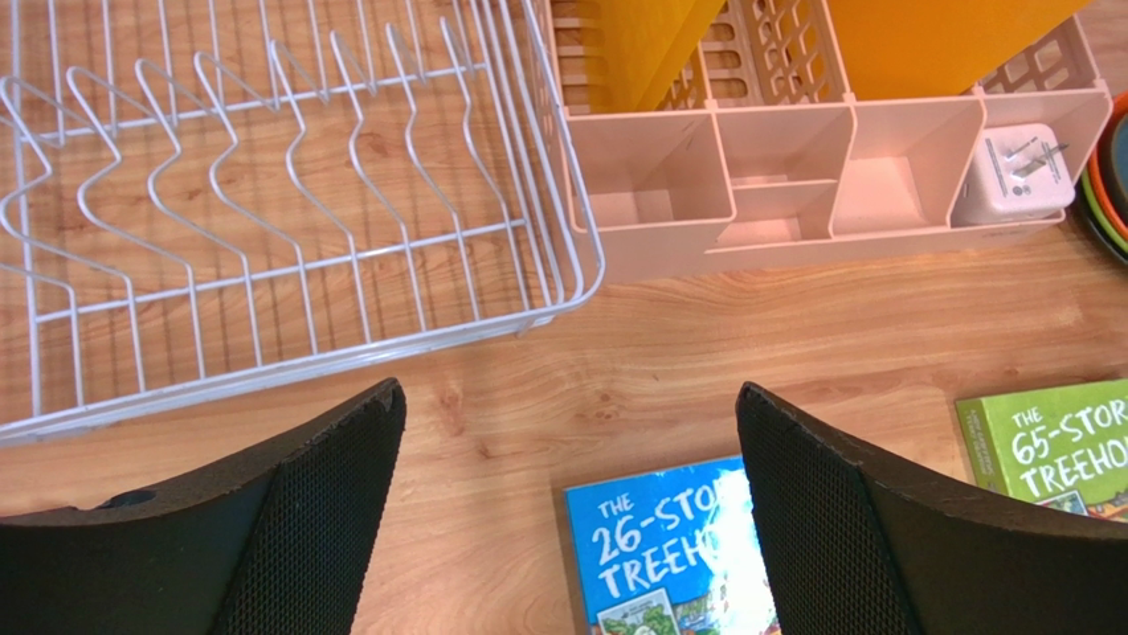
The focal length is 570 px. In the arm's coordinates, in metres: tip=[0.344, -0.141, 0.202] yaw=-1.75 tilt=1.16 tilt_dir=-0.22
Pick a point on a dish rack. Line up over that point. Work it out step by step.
Dish rack: pixel (283, 205)
Going straight down, the gripper lands at: (540, 444)
Gap right in the picture ≈ -0.164 m
Gap up in the picture ≈ 0.142 m
Picture right, in the arm's axes = (cos(yaw), sin(yaw)) = (cos(-1.75), sin(-1.75)) = (-0.178, -0.984)
Picture up, in the arm's axes = (-sin(yaw), cos(yaw)) = (0.984, -0.178)
Move = gap right * picture right + gap up * picture up = -0.164 * (-0.178, -0.984) + 0.142 * (0.984, -0.178) = (0.169, 0.136) m
New position = tip + move = (0.344, -0.141) + (0.169, 0.136) = (0.513, -0.005) m
Distance to move = sqrt(0.169^2 + 0.136^2) = 0.217 m
Lined up already (within 0.02 m)? 0.217 >= 0.02, so no
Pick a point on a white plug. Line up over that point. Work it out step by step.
White plug: pixel (1016, 191)
Going straight down, the gripper lands at: (540, 444)
Gap right in the picture ≈ 0.279 m
Gap up in the picture ≈ 0.148 m
Picture right, in the arm's axes = (cos(yaw), sin(yaw)) = (cos(-1.75), sin(-1.75)) = (-0.178, -0.984)
Picture up, in the arm's axes = (-sin(yaw), cos(yaw)) = (0.984, -0.178)
Move = gap right * picture right + gap up * picture up = 0.279 * (-0.178, -0.984) + 0.148 * (0.984, -0.178) = (0.096, -0.301) m
New position = tip + move = (0.344, -0.141) + (0.096, -0.301) = (0.440, -0.442) m
Distance to move = sqrt(0.096^2 + (-0.301)^2) = 0.316 m
Lined up already (within 0.02 m)? 0.316 >= 0.02, so no
